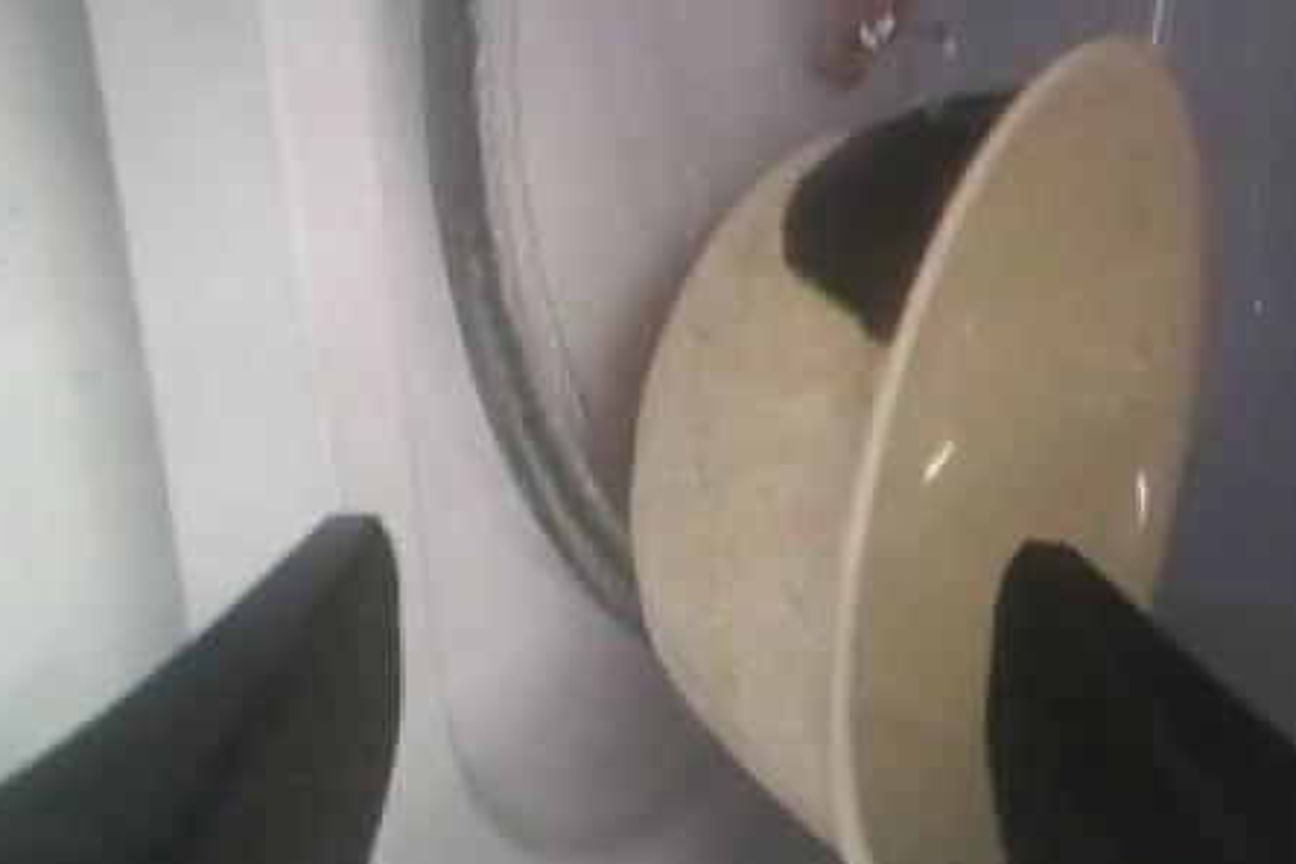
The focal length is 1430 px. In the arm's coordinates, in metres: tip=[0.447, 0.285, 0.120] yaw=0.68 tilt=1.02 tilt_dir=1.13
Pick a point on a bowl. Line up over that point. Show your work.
Bowl: pixel (807, 398)
Spot straight below the gripper: (1, 563)
Offset right in the picture ≈ 0.047 m
Offset up in the picture ≈ 0.022 m
Picture right, in the arm's axes = (cos(yaw), sin(yaw)) = (cos(0.68), sin(0.68)) = (0.778, 0.629)
Picture up, in the arm's axes = (-sin(yaw), cos(yaw)) = (-0.629, 0.778)
Move = offset right × picture right + offset up × picture up = 0.047 × (0.778, 0.629) + 0.022 × (-0.629, 0.778) = (0.023, 0.047) m
Target = tip + move = (0.447, 0.285) + (0.023, 0.047) = (0.470, 0.332) m
Distance to move = √(0.023² + 0.047²) = 0.052 m
Lined up before the move (within 0.02 m)? 0.052 ≥ 0.02, so no
